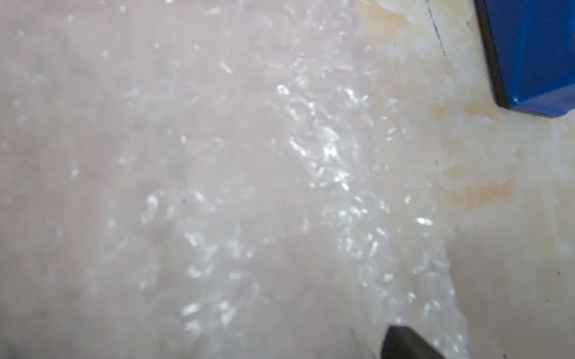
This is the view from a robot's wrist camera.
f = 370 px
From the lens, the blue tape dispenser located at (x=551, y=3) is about 0.258 m away.
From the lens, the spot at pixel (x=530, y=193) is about 0.281 m away.
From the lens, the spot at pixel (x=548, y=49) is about 0.260 m away.
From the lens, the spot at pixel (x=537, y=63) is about 0.264 m away.
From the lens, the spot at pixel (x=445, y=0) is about 0.273 m away.
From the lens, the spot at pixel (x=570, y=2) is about 0.251 m away.
